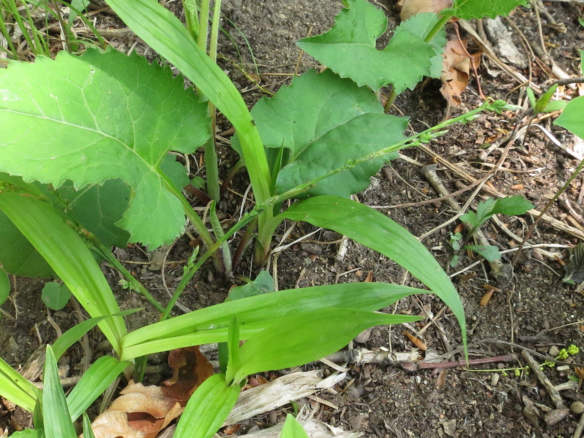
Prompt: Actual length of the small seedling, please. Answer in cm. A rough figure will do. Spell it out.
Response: Six centimetres

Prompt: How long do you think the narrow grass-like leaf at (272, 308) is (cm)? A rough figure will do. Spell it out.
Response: Fourteen centimetres

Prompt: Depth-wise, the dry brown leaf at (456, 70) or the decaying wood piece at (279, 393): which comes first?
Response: The decaying wood piece

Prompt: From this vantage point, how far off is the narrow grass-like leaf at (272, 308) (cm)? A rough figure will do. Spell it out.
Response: Twenty-five centimetres

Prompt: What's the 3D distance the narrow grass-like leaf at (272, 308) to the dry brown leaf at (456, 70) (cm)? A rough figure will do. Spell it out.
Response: Twenty-four centimetres

